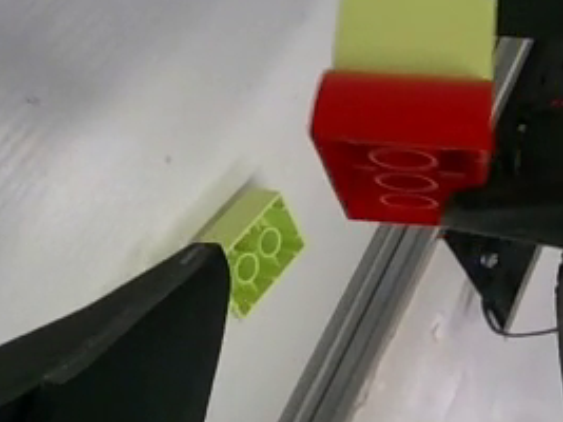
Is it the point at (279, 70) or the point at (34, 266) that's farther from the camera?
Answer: point at (279, 70)
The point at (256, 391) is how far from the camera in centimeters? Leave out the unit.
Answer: 39.8
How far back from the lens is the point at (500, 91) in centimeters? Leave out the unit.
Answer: 53.0
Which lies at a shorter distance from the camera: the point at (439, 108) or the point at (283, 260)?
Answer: point at (439, 108)
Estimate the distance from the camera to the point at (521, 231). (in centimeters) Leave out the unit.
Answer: 17.0
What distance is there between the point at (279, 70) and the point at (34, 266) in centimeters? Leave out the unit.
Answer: 14.1
